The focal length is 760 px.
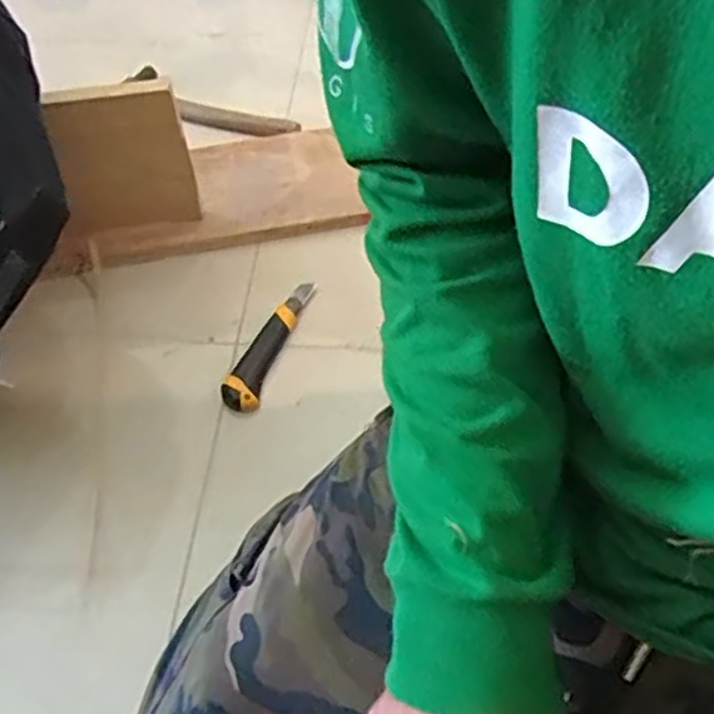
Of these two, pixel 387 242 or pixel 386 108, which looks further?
pixel 387 242

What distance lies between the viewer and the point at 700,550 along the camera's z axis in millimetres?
337

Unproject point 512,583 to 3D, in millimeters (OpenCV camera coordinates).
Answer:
(63, 91, 307)

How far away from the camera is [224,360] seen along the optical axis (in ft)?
2.707

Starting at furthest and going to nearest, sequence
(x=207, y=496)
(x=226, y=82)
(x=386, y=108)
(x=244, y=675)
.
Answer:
(x=226, y=82) → (x=207, y=496) → (x=244, y=675) → (x=386, y=108)

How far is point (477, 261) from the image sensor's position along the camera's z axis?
33.8 centimetres

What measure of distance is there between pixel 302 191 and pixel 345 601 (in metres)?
0.624

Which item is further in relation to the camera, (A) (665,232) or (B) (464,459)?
(B) (464,459)

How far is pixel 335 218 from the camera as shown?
93.0cm

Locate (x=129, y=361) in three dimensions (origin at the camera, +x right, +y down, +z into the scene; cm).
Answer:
(-24.3, 0.5, 81.8)

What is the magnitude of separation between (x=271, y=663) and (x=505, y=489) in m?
0.204

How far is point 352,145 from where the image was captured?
0.340m

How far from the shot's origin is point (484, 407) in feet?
1.073

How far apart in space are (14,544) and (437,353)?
1.749 feet

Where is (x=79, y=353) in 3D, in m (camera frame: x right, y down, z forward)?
(-0.297, -0.003, 0.818)

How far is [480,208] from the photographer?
33.7 cm

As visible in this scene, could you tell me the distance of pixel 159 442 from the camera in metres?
0.777

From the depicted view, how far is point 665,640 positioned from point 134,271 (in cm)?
71.4

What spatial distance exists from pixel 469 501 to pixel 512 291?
9.7cm

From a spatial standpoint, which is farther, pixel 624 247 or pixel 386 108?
pixel 386 108

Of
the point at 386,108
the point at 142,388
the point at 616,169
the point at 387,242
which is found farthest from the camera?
the point at 142,388

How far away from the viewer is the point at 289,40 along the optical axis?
1.308m

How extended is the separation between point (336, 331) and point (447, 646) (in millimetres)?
557
